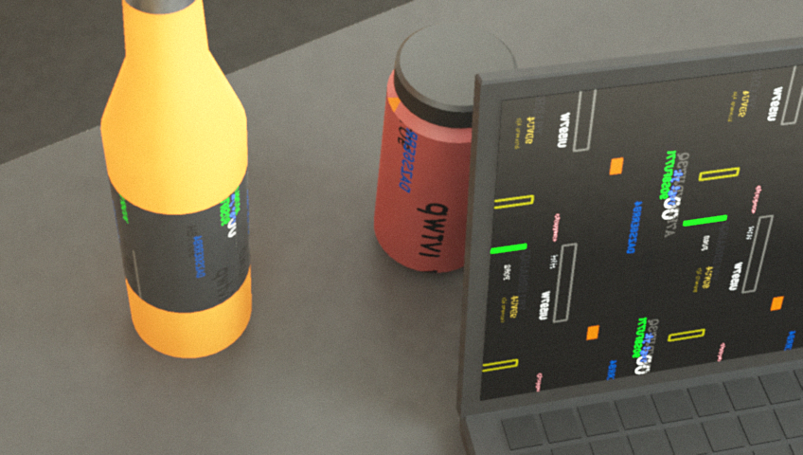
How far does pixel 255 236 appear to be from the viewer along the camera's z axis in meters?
0.668

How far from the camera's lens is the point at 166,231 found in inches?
21.22

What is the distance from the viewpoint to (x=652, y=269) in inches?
22.45

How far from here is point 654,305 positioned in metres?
0.585

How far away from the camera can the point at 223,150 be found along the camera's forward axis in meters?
0.516

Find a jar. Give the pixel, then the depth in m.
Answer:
(431,143), 0.578 m

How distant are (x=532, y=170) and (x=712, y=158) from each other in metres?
0.081

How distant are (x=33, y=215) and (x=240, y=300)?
0.446 feet

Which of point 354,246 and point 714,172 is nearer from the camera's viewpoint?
point 714,172

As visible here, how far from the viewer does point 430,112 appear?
0.566 m

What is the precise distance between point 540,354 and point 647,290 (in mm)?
57

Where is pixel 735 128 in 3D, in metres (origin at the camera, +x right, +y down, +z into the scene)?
(0.140, -0.042, 0.532)

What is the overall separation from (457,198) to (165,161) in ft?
0.522

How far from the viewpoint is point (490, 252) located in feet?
1.775

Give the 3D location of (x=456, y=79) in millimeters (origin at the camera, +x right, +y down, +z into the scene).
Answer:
(25, -67, 571)

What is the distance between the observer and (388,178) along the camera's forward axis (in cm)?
61.9

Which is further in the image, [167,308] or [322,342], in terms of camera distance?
[322,342]

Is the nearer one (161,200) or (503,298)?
(161,200)
